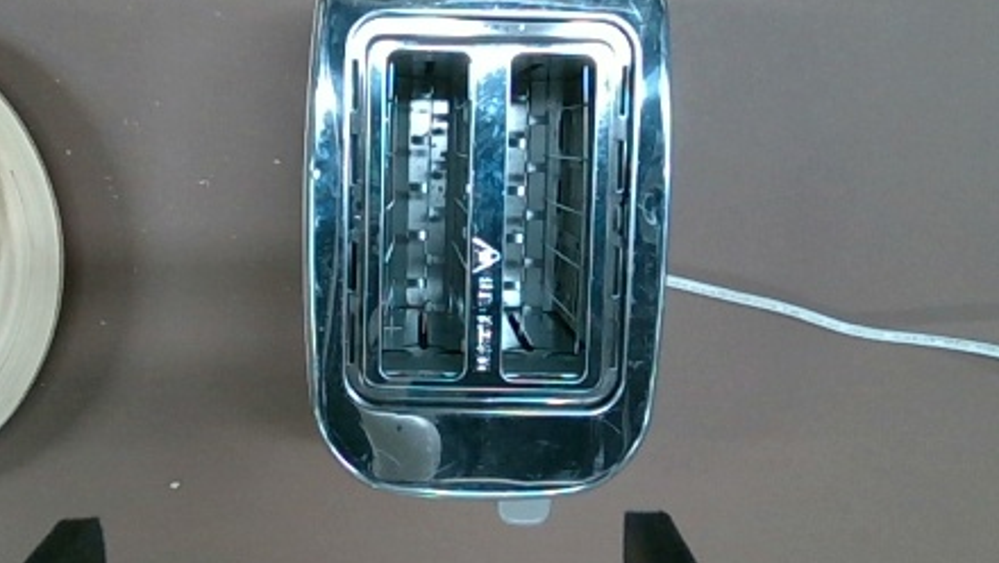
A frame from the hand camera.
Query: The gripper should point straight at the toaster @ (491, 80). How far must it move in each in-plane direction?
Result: To line the gripper up with the toaster @ (491, 80), it should move 1.6 inches right and 3.5 inches up.
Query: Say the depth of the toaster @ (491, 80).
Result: The camera is separated from the toaster @ (491, 80) by 14.5 inches.
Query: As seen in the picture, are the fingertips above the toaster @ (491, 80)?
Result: No.
